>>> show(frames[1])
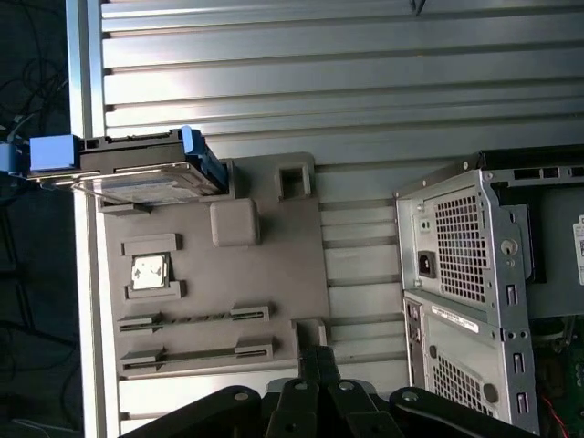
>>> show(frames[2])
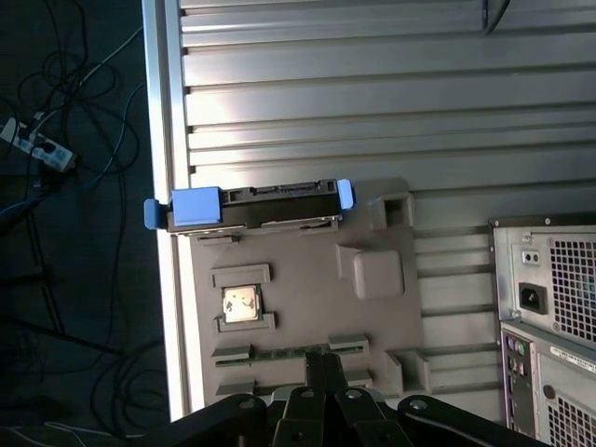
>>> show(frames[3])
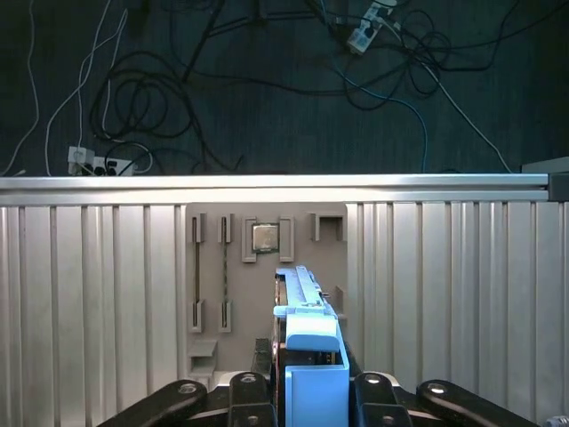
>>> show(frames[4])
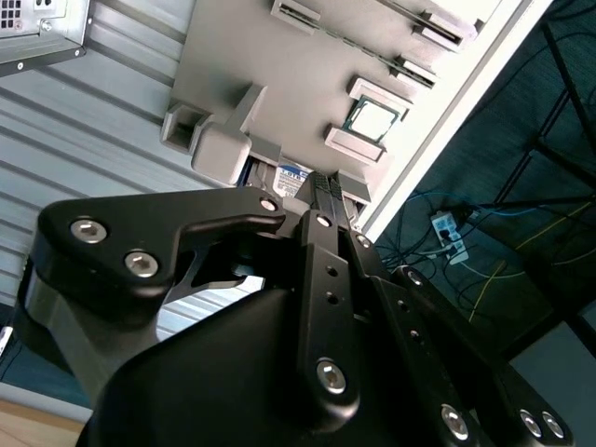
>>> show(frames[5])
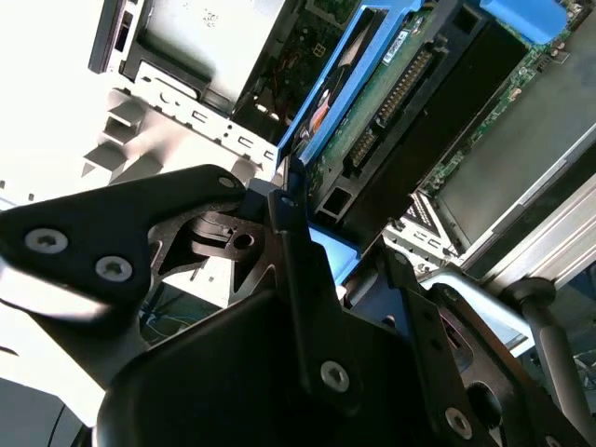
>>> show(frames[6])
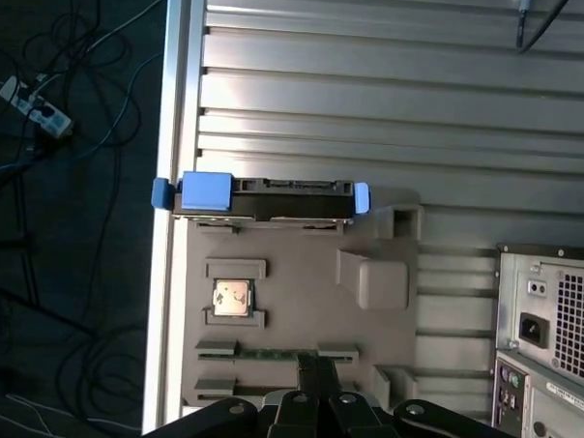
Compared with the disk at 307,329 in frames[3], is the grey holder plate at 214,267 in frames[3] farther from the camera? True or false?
True

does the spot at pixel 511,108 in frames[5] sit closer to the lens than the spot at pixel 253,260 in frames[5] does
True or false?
False

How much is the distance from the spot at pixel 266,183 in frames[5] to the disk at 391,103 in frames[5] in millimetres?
Around 49mm

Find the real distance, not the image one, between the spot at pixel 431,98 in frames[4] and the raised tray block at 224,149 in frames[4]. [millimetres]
Around 213mm

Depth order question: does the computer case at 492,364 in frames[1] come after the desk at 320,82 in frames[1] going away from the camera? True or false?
False

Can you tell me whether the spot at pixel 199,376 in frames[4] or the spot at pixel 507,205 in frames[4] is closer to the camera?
The spot at pixel 199,376 in frames[4]

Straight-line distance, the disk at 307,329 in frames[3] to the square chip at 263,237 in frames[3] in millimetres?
Around 331mm

